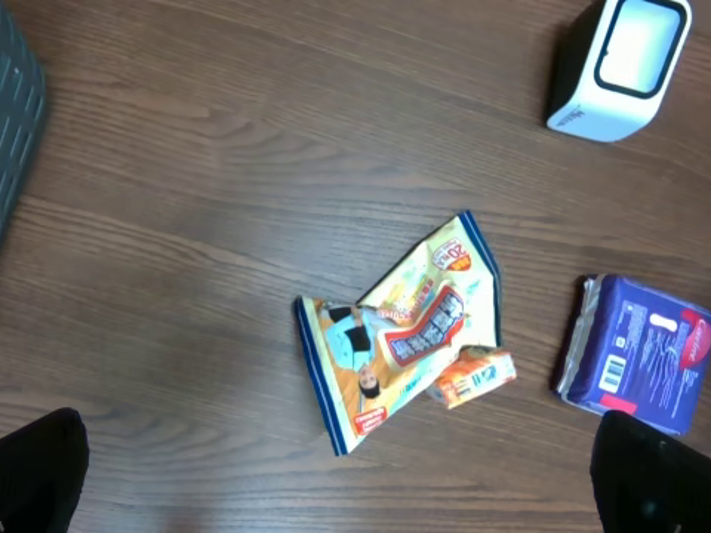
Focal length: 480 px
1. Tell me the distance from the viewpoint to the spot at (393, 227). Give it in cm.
47.6 cm.
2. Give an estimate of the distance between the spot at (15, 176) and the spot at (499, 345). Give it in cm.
44.3 cm.
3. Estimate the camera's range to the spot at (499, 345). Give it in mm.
447 mm.
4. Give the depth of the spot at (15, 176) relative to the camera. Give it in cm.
38.1 cm.
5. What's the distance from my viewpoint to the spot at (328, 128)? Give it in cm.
46.7 cm.
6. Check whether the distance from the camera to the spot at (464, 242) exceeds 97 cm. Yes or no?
No.
